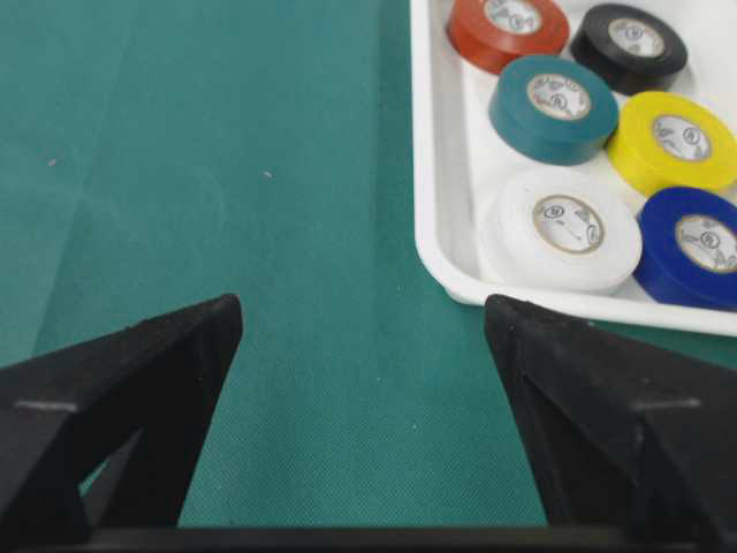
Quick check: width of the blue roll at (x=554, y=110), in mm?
67 mm
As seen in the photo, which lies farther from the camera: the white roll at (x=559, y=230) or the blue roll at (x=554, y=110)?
the blue roll
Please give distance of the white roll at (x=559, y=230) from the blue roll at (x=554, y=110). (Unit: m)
0.105 m
